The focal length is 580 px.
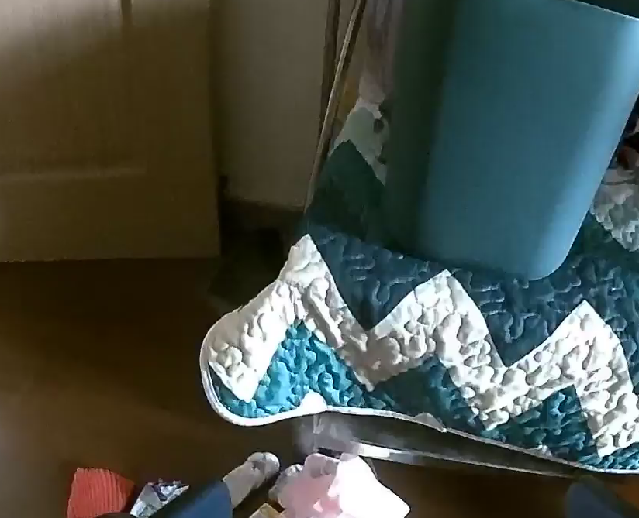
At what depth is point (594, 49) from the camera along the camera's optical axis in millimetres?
390

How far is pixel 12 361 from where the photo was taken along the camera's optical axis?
3.192ft

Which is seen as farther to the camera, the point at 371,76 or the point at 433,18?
the point at 371,76

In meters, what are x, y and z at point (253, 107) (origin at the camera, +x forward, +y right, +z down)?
(1.039, -0.124, -0.279)

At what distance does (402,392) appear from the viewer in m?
0.614

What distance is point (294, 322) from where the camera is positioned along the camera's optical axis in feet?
1.886

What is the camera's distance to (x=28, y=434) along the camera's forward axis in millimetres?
858

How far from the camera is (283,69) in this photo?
3.204ft

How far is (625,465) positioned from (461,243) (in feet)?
1.120

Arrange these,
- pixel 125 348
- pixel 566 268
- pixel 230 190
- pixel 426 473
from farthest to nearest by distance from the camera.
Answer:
pixel 230 190, pixel 125 348, pixel 426 473, pixel 566 268

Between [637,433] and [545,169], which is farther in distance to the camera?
[637,433]

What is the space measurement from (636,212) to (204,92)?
2.256 feet

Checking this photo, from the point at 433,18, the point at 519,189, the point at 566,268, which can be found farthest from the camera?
the point at 566,268

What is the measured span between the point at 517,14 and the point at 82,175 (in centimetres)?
86.3

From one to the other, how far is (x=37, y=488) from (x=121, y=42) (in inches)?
28.02

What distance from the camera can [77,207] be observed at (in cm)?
107.1

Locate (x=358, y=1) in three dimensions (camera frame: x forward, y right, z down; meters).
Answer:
(0.796, 0.046, -0.381)

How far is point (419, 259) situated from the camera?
1.898 ft

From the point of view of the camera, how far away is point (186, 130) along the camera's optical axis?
3.204 feet

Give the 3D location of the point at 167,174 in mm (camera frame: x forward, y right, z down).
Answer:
(1034, -278, -158)

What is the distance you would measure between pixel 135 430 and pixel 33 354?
0.931 ft

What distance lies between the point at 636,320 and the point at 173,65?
2.534 ft

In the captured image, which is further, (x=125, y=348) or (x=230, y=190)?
(x=230, y=190)
